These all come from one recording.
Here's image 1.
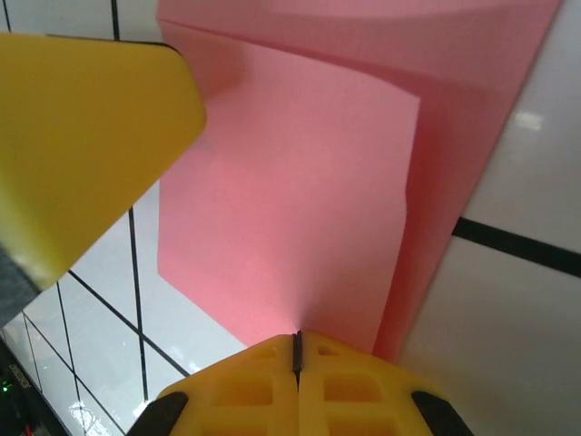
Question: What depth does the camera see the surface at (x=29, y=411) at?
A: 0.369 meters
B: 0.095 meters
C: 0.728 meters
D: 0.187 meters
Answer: A: 0.369 meters

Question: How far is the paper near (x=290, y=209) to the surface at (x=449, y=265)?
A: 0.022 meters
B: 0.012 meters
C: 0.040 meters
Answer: C: 0.040 meters

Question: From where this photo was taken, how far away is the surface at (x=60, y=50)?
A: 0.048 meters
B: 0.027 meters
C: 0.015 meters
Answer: A: 0.048 meters

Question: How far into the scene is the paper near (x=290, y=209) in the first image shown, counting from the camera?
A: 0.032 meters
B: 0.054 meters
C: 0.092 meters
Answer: C: 0.092 meters

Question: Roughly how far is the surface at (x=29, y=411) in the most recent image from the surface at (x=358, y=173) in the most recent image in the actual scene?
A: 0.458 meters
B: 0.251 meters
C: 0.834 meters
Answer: A: 0.458 meters

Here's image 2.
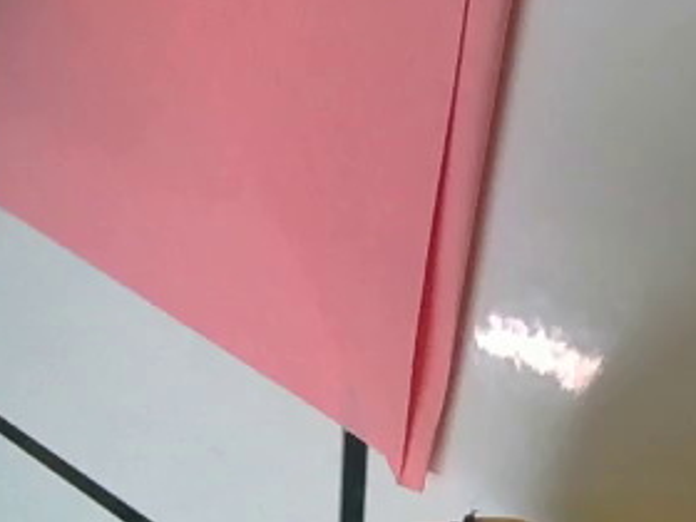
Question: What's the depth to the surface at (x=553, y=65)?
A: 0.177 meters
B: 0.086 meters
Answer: B: 0.086 meters

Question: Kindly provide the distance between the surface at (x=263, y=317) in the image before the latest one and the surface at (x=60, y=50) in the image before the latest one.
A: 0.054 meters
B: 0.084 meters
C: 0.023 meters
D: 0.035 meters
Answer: B: 0.084 meters

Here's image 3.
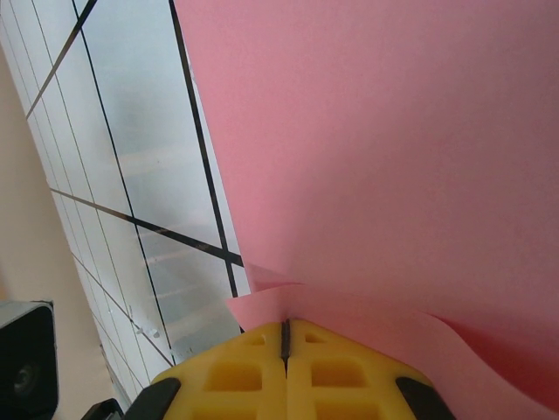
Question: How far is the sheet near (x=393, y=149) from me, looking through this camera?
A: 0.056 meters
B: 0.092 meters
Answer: A: 0.056 meters

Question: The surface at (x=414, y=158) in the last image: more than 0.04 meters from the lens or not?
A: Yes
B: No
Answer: A: Yes

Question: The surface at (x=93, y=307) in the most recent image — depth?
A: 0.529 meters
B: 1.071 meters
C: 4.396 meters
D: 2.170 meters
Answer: A: 0.529 meters

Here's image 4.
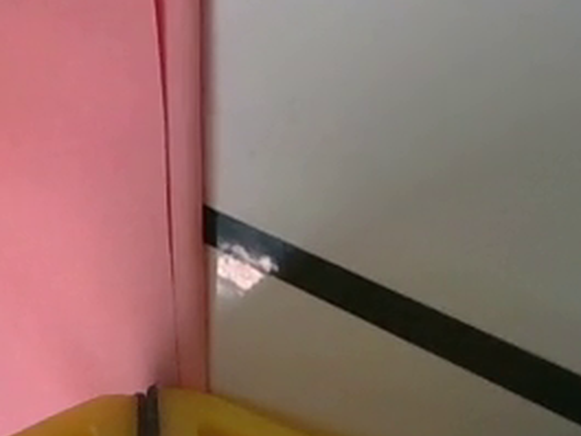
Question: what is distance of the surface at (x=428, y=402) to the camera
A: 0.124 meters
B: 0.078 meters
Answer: B: 0.078 meters

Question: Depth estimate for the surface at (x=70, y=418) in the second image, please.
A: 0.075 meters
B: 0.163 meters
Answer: B: 0.163 meters

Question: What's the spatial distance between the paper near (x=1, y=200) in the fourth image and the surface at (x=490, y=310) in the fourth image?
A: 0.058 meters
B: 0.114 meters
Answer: A: 0.058 meters

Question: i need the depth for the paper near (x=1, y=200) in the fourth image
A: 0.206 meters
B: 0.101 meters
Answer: B: 0.101 meters

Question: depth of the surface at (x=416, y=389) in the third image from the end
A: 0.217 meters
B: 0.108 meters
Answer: B: 0.108 meters

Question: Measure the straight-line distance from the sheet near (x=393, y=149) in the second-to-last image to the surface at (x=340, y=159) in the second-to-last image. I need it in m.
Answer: 0.012 meters

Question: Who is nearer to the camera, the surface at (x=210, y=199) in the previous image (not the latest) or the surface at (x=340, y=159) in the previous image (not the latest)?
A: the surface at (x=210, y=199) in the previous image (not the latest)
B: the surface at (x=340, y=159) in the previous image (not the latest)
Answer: B: the surface at (x=340, y=159) in the previous image (not the latest)

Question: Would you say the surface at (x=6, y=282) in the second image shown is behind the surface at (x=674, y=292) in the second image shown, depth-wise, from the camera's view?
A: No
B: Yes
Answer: B: Yes

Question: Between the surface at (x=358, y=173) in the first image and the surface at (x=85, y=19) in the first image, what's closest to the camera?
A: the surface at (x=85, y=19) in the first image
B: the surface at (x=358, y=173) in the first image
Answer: B: the surface at (x=358, y=173) in the first image

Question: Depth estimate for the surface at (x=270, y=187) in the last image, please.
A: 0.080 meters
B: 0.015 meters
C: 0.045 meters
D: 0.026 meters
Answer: A: 0.080 meters

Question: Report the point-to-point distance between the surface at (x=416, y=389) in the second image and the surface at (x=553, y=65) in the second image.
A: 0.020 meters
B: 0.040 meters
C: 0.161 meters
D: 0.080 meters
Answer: B: 0.040 meters

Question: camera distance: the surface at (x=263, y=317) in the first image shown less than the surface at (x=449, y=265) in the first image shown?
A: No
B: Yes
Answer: A: No

